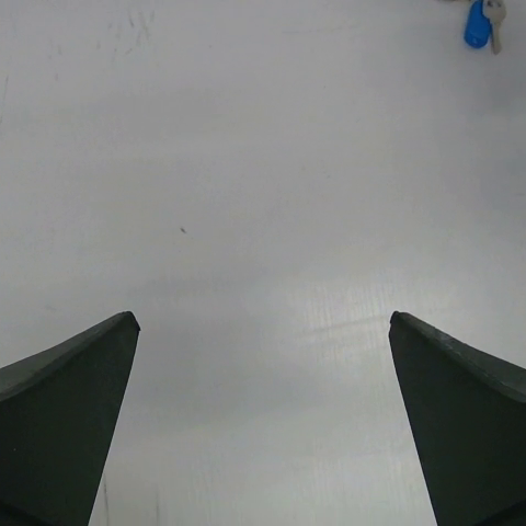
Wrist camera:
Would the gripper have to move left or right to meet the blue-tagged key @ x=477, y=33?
Right.
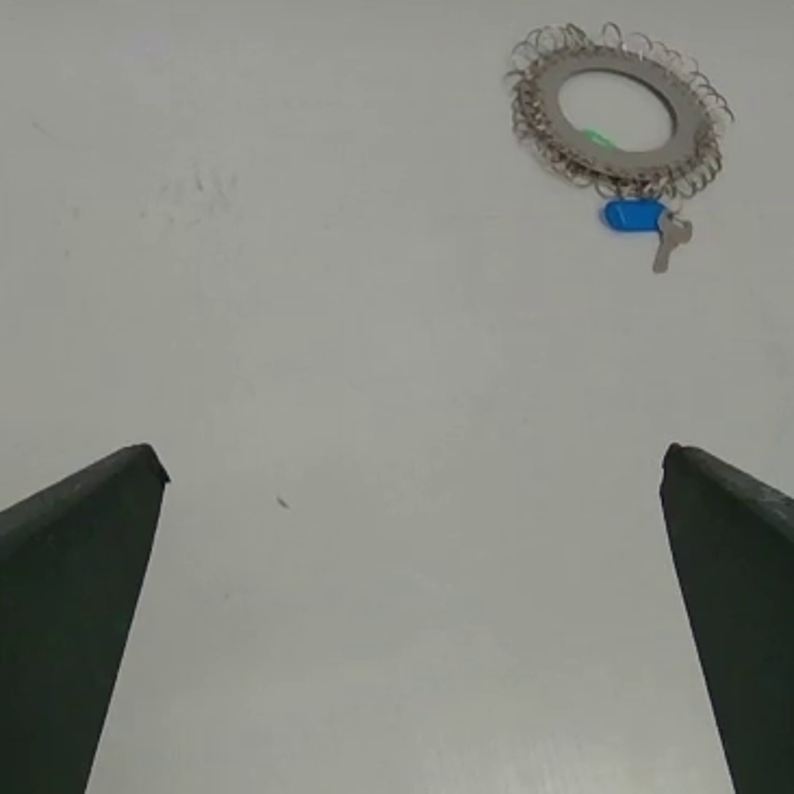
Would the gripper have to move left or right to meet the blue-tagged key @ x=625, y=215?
Right.
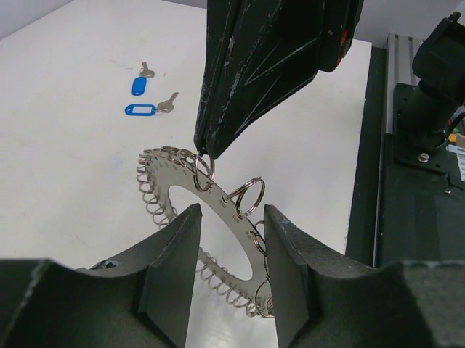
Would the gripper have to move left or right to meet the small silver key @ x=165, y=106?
Left.
